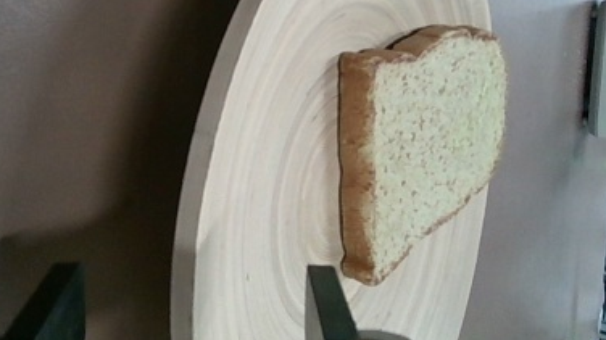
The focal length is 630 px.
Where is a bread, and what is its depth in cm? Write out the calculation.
Pixel: (423, 100)
Endpoints: (423, 29), (423, 237)
Span in pixels = 237 - 29 = 208 px
Actual span ≈ 11.2 cm
Distance = focal length * actual span / span in pixels = 630 * 11.2 / 208 = 33.9 cm
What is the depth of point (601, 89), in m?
1.083
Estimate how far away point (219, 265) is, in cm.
20.3
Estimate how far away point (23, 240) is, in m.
0.178
